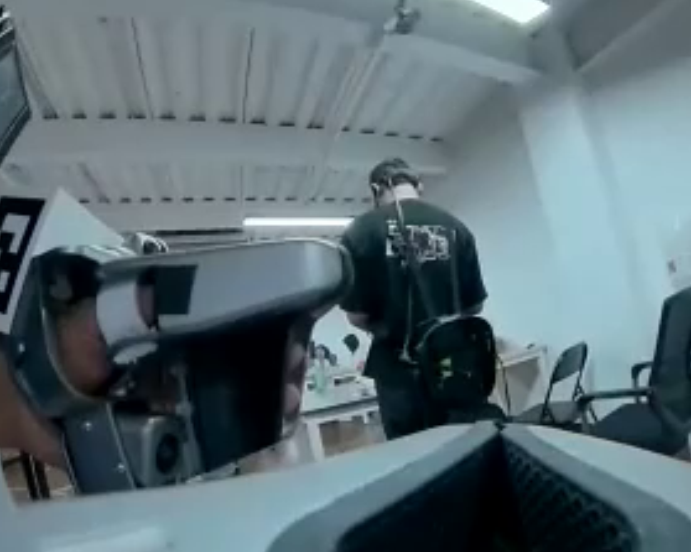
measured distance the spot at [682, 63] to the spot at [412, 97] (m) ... 1.84
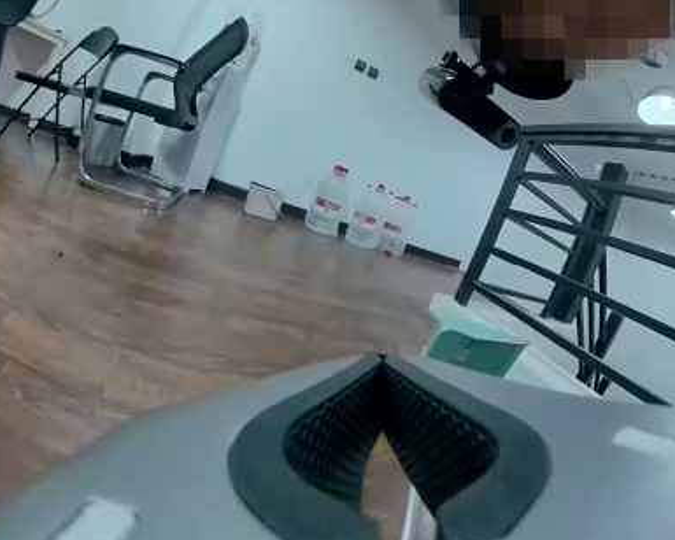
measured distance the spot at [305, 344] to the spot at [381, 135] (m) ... 1.69
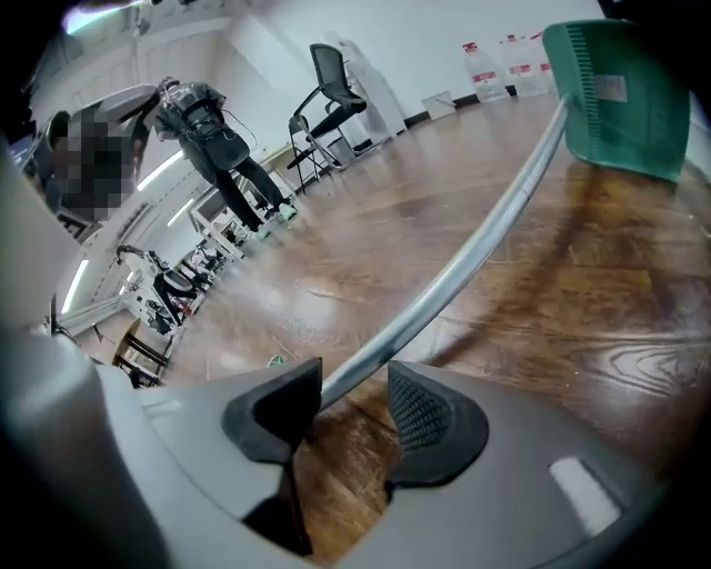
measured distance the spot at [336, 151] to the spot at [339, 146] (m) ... 0.07
